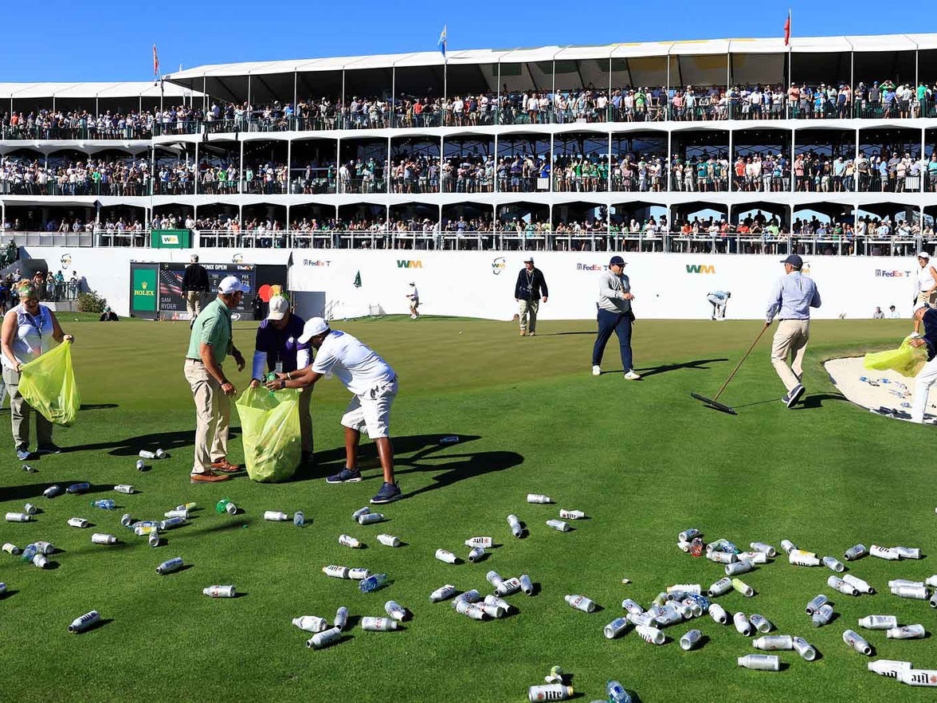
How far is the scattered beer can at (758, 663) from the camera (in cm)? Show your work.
Opposite edges: (736, 660), (780, 663)
Physical size ≈ 26.6 cm
Apparent size = √((780 - 736)² + (663 - 660)²) = 44 px
Focal length ≈ 1040 px
Depth = focal length · physical size / apparent size = 1040 · 26.6 / 44 = 628.7 cm
